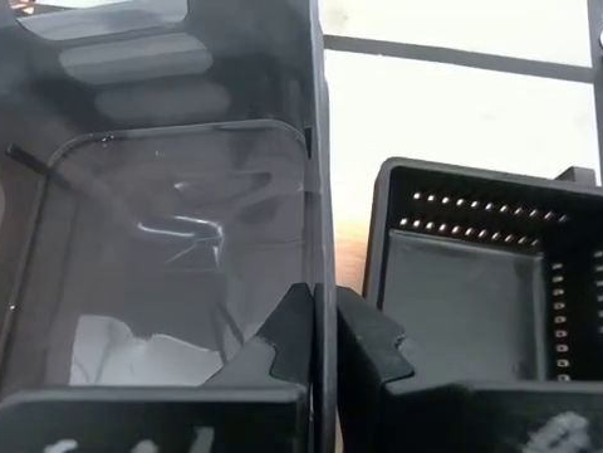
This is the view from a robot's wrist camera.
Prompt: Order the spot at [343, 390] and the spot at [573, 334] by distance to the camera: which is closest?
Options: the spot at [343, 390] | the spot at [573, 334]
Response: the spot at [343, 390]

Prompt: how far is it the spot at [573, 334] to the spot at [343, 390]
Options: 379 millimetres | 184 millimetres
Response: 184 millimetres

Prompt: what is distance of the spot at [97, 145] to the camera
Options: 92 millimetres | 438 millimetres | 42 millimetres | 201 millimetres
Response: 201 millimetres

Prompt: How far is the spot at [97, 145] away from the spot at [390, 331]?
Options: 91 millimetres | 182 millimetres
Response: 182 millimetres

Prompt: Looking at this photo, is the spot at [94, 393] farther from the camera than the spot at [390, 331]?
Options: No | Yes
Response: No

Prompt: What's the depth of the spot at [597, 257] in this frame?
Options: 53 millimetres | 27 millimetres | 207 millimetres | 105 millimetres
Response: 207 millimetres

Prompt: i need the depth for the spot at [511, 365]
Options: 435 millimetres | 112 millimetres | 220 millimetres
Response: 220 millimetres

